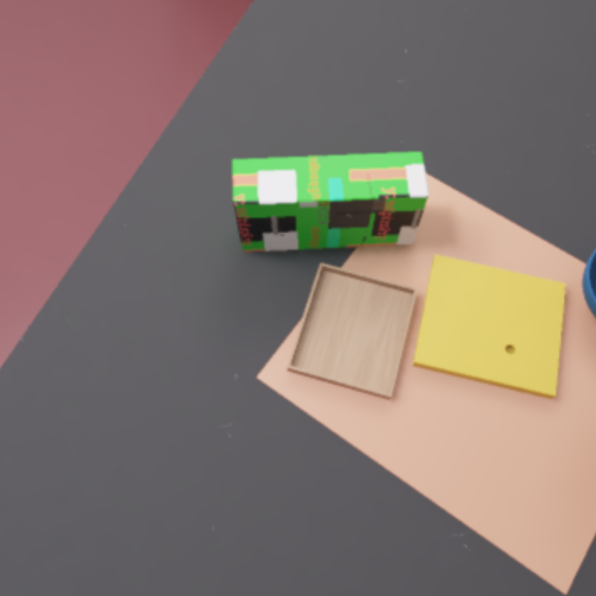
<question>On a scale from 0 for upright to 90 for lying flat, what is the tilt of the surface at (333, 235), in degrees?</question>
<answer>0°.</answer>
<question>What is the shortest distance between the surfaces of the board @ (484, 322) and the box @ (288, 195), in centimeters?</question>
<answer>2.1 centimeters.</answer>
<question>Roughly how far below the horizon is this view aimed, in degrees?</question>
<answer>66°.</answer>
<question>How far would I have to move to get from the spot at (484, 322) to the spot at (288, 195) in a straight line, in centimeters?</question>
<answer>17.6 centimeters.</answer>
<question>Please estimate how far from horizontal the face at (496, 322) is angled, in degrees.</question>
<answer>0°.</answer>
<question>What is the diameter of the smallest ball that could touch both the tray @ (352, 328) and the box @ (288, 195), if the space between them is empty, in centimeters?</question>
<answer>1.8 centimeters.</answer>
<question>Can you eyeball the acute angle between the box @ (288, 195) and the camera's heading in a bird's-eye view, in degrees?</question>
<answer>89°.</answer>
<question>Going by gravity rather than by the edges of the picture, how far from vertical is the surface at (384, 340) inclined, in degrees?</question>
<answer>90°.</answer>
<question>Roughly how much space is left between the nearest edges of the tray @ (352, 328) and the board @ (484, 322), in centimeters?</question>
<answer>0.8 centimeters.</answer>
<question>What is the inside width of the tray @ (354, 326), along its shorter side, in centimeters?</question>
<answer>7.5 centimeters.</answer>
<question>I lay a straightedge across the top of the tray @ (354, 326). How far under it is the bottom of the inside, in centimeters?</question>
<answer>0.8 centimeters.</answer>
